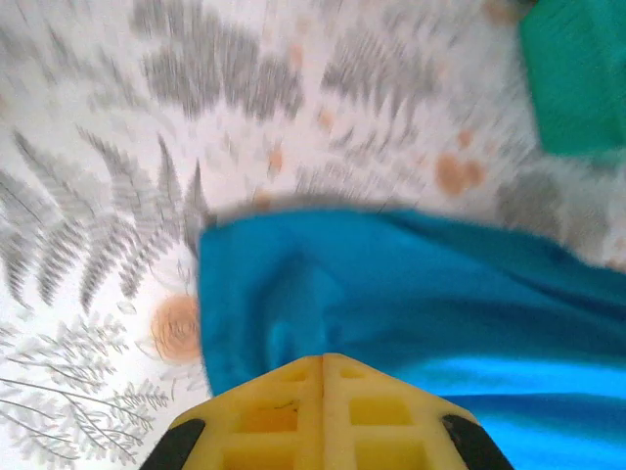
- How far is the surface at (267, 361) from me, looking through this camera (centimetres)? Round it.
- Approximately 24 cm.
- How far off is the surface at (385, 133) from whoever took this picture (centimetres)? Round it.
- About 35 cm from the camera.
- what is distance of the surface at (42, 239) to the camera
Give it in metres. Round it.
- The camera is 0.20 m from the surface at (42, 239).
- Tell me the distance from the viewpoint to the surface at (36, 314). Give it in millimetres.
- Somewhere near 193 mm.
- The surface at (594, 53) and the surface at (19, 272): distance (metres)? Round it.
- About 0.56 m apart.
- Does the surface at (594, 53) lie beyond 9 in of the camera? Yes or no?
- Yes
